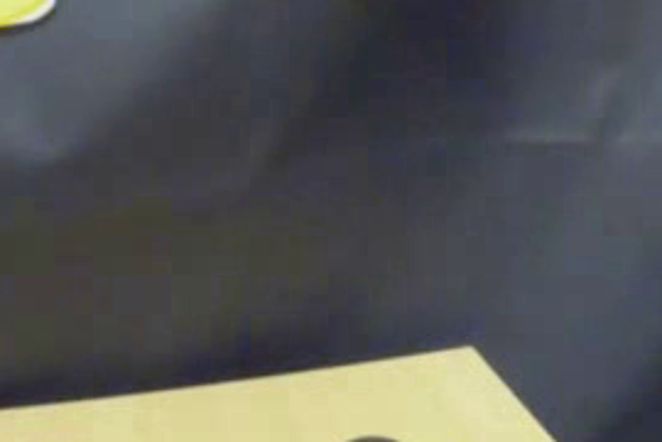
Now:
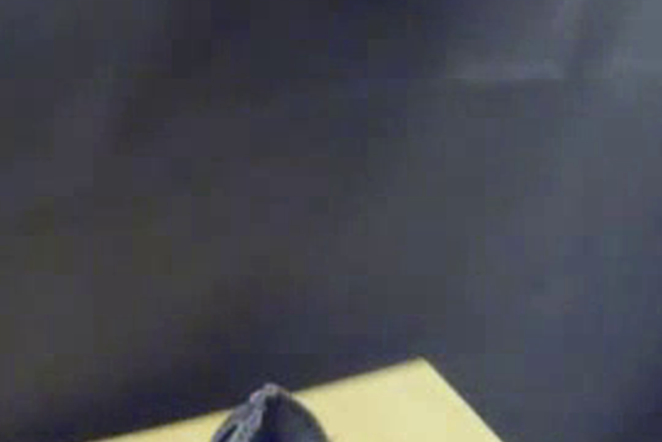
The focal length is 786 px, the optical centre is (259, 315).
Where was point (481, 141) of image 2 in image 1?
[525, 184]
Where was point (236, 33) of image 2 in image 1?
[361, 96]
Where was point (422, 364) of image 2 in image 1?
[472, 353]
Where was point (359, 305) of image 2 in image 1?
[423, 300]
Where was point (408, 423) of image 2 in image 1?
[452, 383]
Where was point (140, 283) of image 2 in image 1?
[273, 265]
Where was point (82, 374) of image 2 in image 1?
[220, 327]
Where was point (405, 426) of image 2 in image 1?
[450, 385]
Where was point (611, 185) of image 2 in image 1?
[621, 224]
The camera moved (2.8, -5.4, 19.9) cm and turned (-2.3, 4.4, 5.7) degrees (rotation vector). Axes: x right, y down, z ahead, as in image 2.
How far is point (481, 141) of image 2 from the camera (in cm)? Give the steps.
Same point in image 1: (525, 184)
Lens distortion: too large to triangulate
Depth by eye ~ 50.0 cm
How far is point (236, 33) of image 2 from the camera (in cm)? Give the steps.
Same point in image 1: (361, 96)
Lens distortion: too large to triangulate
Depth by eye ~ 41.7 cm
